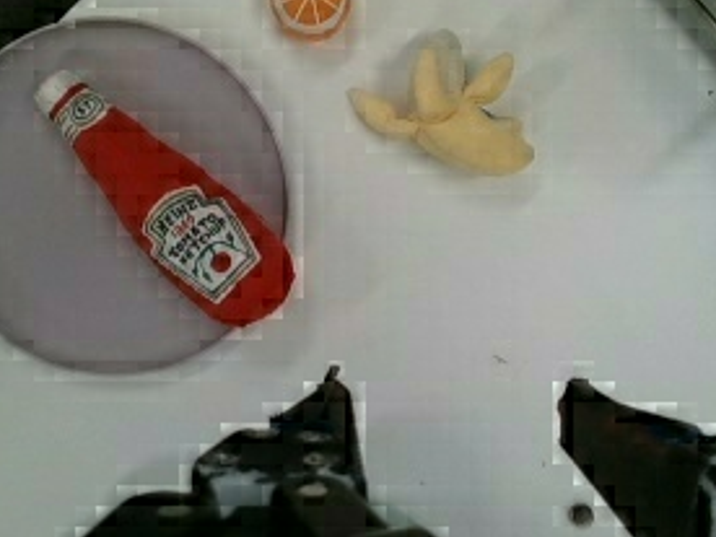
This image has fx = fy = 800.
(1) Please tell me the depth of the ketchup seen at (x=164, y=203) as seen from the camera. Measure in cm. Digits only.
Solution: 49.4
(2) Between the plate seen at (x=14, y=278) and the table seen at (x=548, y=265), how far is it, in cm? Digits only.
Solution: 37.9
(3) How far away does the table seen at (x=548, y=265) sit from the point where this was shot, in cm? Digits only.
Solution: 59.2
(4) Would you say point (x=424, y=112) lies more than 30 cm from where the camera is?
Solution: yes
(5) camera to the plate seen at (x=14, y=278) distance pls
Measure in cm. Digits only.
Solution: 54.0
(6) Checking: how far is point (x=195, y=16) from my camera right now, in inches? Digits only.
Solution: 22.2
